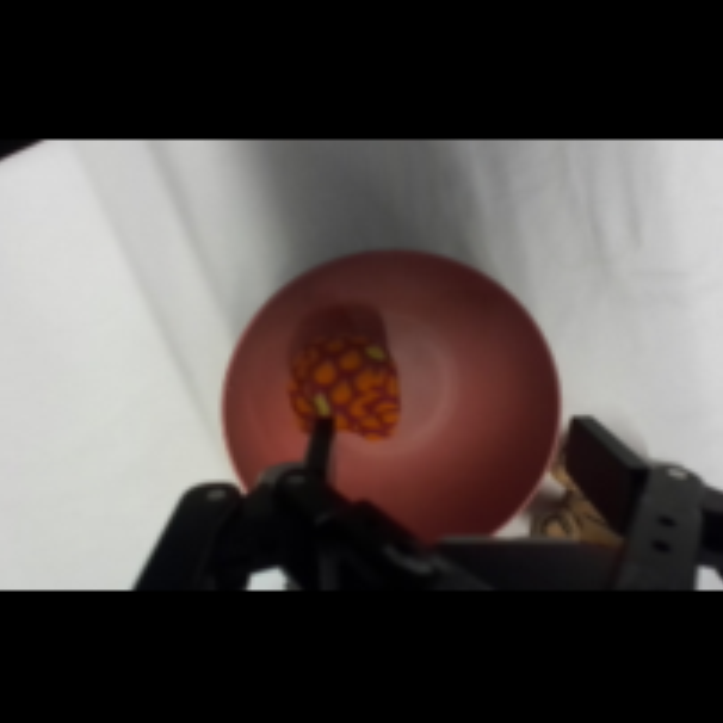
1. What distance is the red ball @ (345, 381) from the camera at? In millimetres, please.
249 mm.
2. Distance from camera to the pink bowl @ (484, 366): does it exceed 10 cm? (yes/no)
Yes.
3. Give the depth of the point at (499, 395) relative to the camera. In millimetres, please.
252 mm.
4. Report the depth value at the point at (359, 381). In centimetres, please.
24.8 cm.
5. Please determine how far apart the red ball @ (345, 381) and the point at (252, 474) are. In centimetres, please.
7.3 cm.
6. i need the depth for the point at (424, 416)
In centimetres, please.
28.2 cm.
